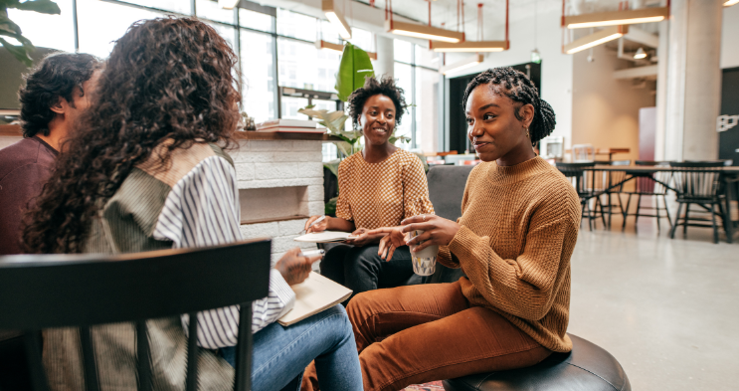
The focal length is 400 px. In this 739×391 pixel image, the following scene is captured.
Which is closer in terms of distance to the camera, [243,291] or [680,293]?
[243,291]

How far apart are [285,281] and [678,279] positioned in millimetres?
3502

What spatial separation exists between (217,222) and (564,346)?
992mm

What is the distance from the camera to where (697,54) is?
579 cm

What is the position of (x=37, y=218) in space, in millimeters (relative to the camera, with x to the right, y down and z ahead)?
(-597, 41, 718)

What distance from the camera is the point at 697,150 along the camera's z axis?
5.84 metres

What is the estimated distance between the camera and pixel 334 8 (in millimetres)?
5196

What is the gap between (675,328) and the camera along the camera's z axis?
2.26 metres

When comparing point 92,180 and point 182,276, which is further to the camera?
point 92,180

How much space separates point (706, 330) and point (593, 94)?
8818 millimetres

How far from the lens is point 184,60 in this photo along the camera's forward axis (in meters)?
0.77

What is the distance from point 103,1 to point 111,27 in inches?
15.0

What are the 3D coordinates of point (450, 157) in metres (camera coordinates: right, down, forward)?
(1.44, -0.68, 7.16)

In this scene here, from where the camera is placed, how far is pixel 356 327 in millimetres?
1328

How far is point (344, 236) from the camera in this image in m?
1.65

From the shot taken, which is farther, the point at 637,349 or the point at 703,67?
the point at 703,67

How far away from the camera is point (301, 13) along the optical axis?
24.2ft

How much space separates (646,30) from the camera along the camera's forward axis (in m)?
9.54

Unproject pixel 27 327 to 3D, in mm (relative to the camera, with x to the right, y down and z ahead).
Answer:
(-405, 157, 473)

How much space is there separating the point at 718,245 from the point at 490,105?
4668 mm

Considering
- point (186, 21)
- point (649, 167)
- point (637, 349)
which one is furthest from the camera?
point (649, 167)

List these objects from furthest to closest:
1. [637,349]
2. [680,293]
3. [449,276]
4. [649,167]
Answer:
[649,167] > [680,293] > [637,349] > [449,276]

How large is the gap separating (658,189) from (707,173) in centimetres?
518
